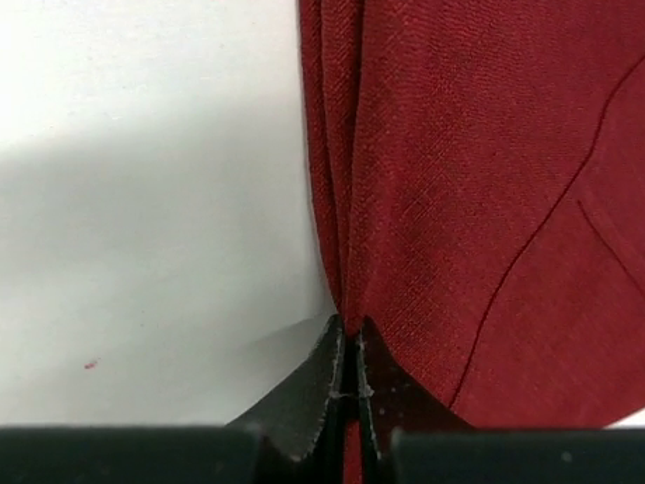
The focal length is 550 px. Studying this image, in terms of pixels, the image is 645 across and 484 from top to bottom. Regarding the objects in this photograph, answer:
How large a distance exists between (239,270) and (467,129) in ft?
0.251

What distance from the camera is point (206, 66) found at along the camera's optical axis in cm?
11.7

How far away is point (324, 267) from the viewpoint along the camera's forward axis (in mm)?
143

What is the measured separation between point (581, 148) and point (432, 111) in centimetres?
8.1

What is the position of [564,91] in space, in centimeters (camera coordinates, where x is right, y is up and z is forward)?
(8.2, 5.1, 18.0)

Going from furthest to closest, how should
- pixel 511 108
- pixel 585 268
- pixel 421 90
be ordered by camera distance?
1. pixel 585 268
2. pixel 511 108
3. pixel 421 90

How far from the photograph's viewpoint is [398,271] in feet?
0.491

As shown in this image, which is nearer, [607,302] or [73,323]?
[73,323]

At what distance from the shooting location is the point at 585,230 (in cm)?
20.6

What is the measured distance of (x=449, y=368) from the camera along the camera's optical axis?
0.567ft

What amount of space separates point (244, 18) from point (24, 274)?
2.68 inches

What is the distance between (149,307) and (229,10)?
0.066 m

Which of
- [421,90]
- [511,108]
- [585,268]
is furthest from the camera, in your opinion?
[585,268]

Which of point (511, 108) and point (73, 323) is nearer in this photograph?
point (73, 323)

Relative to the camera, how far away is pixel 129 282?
0.118m

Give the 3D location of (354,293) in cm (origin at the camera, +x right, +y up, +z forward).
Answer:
(0.8, -1.3, 14.0)

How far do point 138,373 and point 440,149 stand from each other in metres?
0.096

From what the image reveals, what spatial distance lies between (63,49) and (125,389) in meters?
0.070

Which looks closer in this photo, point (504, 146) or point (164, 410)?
point (164, 410)

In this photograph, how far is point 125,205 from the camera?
114 mm

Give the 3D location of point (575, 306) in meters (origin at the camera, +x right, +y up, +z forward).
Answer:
(0.101, -0.026, 0.212)

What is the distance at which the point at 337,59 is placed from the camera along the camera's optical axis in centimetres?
12.9

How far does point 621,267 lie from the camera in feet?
0.746
